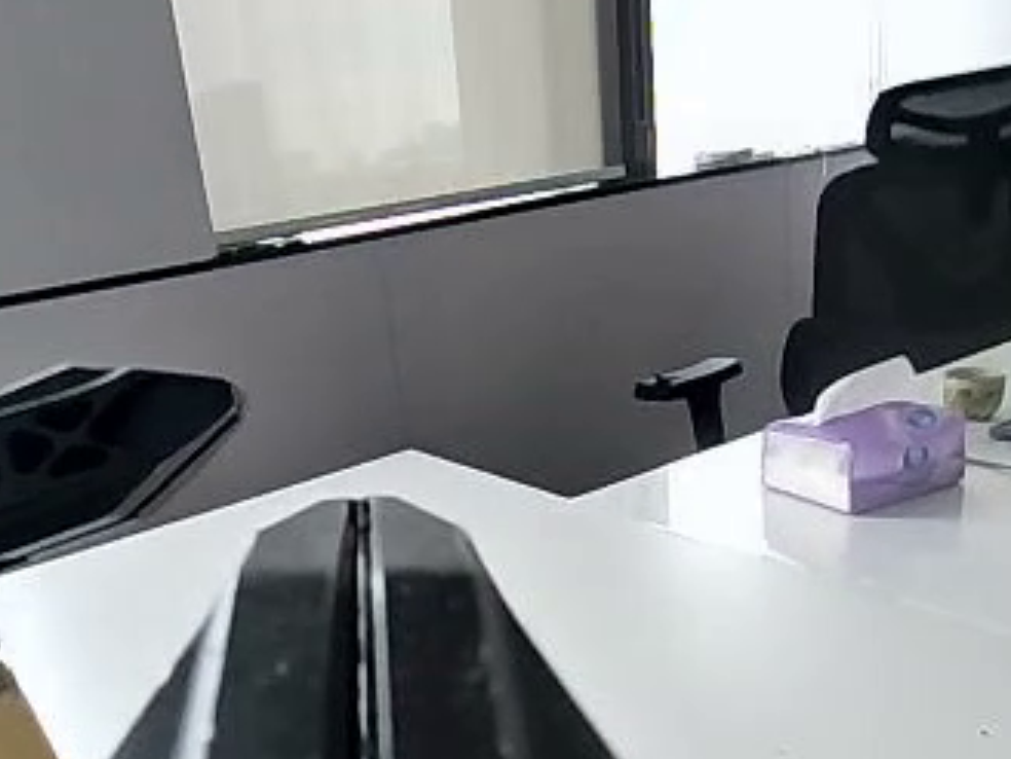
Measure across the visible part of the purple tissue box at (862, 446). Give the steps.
True size ≈ 7.7 cm
Endpoints: (856, 410), (872, 508)
Apparent size = √((872 − 856)² + (508 − 410)²) = 99 px
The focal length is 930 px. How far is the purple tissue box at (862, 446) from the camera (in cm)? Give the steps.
Depth = focal length × true size / apparent size = 930 × 7.7 / 99 = 72.3 cm
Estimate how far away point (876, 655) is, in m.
0.535
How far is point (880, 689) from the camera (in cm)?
50.2
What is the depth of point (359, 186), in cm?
175.7
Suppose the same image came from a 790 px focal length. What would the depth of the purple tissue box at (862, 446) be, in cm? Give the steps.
Depth = focal length × true size / apparent size = 790 × 7.7 / 99 = 61.4 cm
